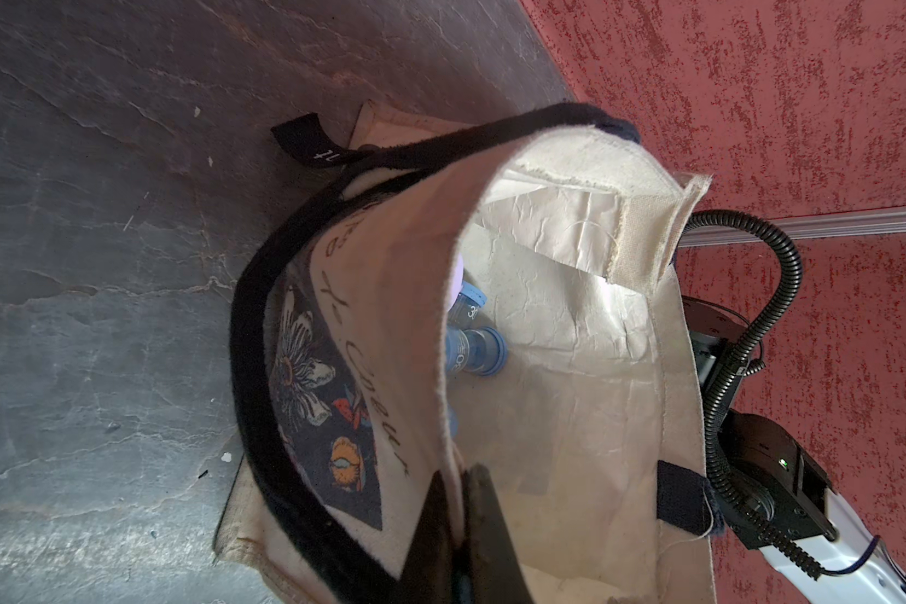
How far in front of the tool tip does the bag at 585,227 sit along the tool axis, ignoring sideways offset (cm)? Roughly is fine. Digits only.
16

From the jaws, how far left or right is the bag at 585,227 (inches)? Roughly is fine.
right: 3

